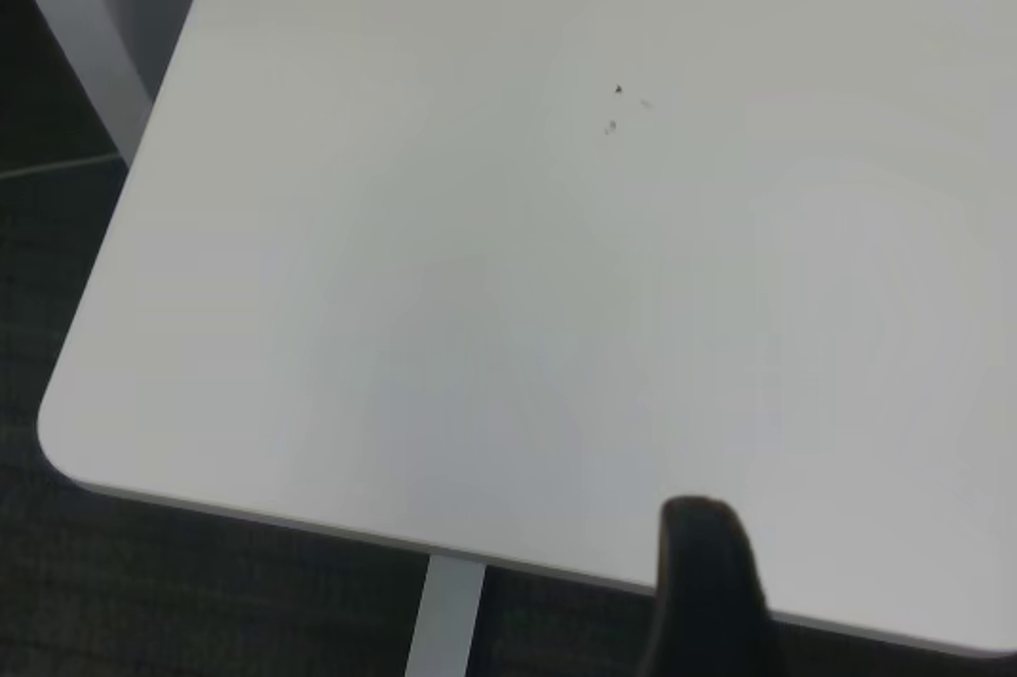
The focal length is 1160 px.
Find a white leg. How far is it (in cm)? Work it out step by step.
Pixel: (441, 638)
Endpoints: (413, 635), (469, 646)
Apparent size = √((469 − 413)² + (646 − 635)²) = 57 px
Real size ≈ 6.8 cm
Depth = focal length × real size ÷ apparent size = 1160 × 6.8 ÷ 57 = 138.4 cm
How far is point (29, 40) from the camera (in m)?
1.80
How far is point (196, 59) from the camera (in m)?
0.58
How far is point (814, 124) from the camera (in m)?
0.56
